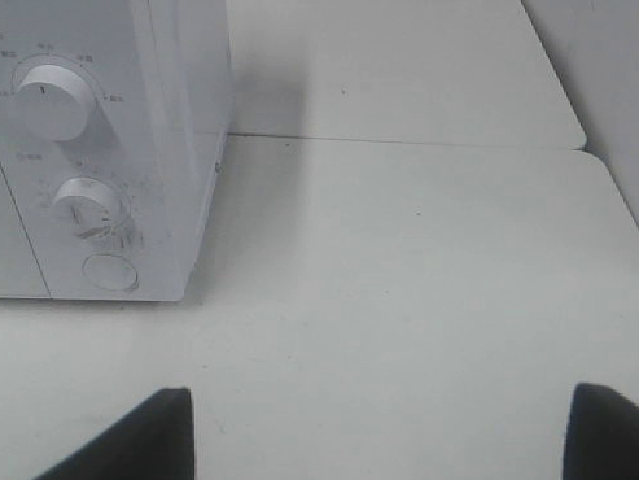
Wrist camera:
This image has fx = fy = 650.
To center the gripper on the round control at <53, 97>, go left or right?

left

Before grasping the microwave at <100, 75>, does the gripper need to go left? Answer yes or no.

yes

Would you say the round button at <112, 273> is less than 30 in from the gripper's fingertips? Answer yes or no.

yes

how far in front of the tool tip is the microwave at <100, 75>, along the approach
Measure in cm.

27.2 cm

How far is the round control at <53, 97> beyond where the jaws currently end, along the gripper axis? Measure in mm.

257 mm

